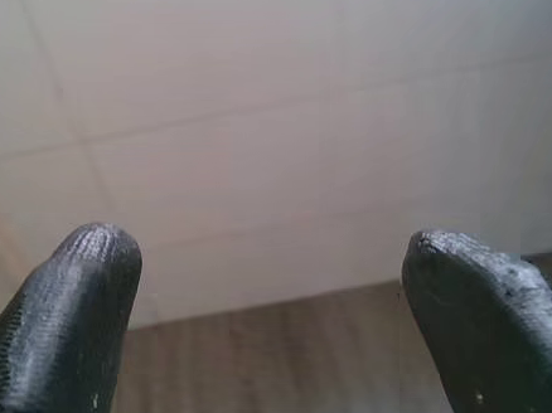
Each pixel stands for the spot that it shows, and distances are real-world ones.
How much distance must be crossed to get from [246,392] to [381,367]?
9.55 inches

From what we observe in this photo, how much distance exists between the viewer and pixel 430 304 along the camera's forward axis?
95 millimetres

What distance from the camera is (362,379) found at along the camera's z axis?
0.913m

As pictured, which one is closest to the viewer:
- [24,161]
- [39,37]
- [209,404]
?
[39,37]

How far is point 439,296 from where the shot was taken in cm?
9.1

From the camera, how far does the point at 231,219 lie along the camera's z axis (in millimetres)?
894

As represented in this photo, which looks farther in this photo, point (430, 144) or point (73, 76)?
point (430, 144)

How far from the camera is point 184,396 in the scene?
917mm

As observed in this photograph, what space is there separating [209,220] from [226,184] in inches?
3.27

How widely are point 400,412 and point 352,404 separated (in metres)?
0.078

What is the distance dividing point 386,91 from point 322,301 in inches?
17.79

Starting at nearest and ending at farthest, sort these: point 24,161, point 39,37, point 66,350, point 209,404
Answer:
point 66,350 < point 39,37 < point 24,161 < point 209,404

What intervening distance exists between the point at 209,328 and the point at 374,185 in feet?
1.399

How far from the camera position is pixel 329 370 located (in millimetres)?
928

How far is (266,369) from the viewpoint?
939mm

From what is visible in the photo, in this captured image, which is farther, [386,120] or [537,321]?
[386,120]

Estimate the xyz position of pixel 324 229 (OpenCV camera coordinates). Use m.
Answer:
(0.086, 0.043, 0.941)

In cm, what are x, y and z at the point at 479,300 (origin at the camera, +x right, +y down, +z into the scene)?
(3.0, 1.4, 7.8)

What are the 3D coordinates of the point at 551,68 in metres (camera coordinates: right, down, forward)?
(0.429, -0.216, 0.823)

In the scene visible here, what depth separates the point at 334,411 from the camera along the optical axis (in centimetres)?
88.1

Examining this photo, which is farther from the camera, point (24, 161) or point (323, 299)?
point (323, 299)

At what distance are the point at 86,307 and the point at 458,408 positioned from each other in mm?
63

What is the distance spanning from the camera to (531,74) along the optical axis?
0.822 metres
